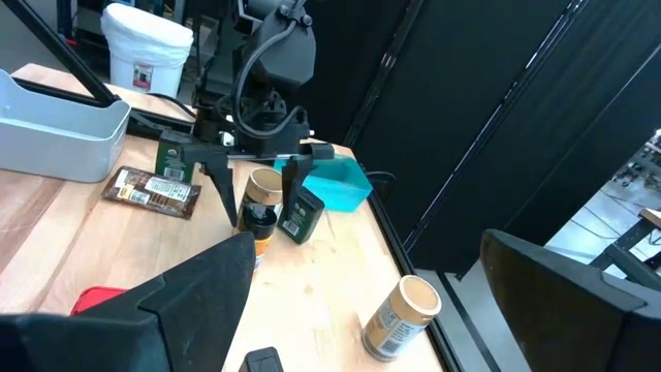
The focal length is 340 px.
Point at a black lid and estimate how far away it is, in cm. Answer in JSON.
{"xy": [260, 217], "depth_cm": 40.4}
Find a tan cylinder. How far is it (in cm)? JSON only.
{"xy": [403, 316], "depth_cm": 39.6}
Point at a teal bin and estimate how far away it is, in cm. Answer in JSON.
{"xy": [349, 187], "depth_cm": 65.3}
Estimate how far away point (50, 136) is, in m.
0.43
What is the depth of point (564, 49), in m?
1.30
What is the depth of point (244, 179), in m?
0.65
